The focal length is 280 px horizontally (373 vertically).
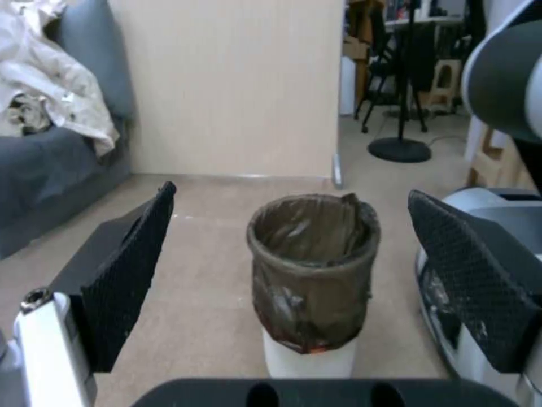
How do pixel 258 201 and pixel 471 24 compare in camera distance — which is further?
pixel 471 24

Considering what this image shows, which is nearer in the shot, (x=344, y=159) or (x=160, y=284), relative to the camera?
(x=160, y=284)

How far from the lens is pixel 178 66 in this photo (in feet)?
4.678

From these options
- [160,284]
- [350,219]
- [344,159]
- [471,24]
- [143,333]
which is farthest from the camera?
[471,24]

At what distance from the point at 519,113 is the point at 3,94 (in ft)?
5.604

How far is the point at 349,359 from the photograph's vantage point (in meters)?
0.525

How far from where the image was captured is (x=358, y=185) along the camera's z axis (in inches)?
55.94

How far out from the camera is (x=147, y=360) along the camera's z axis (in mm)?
615

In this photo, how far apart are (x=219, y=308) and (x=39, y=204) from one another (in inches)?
32.16

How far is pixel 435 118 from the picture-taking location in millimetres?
2816

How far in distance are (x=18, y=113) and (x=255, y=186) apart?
102.5cm

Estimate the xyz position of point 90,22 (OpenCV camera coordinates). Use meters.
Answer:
(-0.858, -0.636, 1.276)

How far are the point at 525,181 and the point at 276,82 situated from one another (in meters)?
1.113

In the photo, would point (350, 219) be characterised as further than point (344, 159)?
No

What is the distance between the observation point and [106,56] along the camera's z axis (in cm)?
132.9

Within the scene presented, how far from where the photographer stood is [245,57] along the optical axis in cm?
138.3

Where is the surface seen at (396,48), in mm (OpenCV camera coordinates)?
(1030, -964, 2271)

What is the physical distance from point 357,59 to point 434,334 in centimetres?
328.1

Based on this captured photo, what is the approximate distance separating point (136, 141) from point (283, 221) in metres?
1.258

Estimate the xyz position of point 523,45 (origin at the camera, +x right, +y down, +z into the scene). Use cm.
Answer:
(41.1, -19.2, 44.5)

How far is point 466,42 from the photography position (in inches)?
121.42

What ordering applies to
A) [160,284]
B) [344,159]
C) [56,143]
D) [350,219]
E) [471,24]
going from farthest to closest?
[471,24] → [344,159] → [56,143] → [160,284] → [350,219]

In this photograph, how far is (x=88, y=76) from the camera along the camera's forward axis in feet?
4.131
